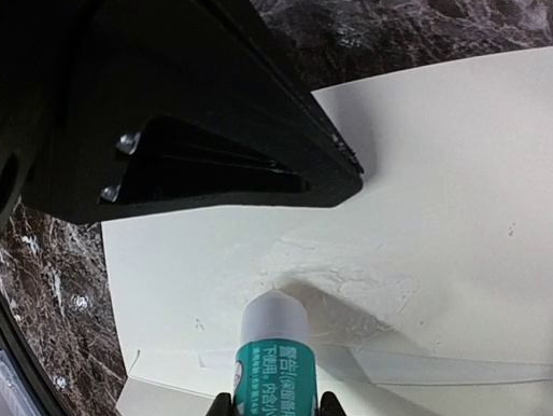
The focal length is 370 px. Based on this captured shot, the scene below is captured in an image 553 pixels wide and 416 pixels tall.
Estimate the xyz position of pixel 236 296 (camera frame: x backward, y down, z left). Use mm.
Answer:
(-130, 32, 15)

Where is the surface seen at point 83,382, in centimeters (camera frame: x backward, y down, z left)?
(-18.8, 10.6, 11.9)

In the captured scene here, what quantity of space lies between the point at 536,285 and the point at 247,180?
3.36 inches

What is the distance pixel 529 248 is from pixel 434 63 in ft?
0.20

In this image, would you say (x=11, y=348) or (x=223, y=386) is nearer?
(x=223, y=386)

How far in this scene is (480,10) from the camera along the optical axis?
0.291ft

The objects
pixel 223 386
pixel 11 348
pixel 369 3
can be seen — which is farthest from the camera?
pixel 11 348

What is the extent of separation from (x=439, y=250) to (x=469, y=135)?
0.110 ft

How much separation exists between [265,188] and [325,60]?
49 millimetres

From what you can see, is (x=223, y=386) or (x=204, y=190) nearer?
(x=204, y=190)

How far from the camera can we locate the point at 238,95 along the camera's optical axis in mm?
63

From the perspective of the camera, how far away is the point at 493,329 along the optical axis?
0.291ft

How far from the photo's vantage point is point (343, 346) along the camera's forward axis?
0.11m

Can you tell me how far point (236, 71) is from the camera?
63mm

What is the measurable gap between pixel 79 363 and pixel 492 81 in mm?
245

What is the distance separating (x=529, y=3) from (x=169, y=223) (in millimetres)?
151

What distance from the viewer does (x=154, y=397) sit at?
0.15m

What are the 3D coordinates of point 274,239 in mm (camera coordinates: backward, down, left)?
(-122, 11, 1)

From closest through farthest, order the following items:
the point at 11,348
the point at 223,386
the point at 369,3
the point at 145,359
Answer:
the point at 369,3 → the point at 223,386 → the point at 145,359 → the point at 11,348

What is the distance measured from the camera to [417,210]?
0.10 m

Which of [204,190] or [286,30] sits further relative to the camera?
[286,30]

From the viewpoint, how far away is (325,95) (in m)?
0.11

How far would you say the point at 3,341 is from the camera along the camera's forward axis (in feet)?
0.85
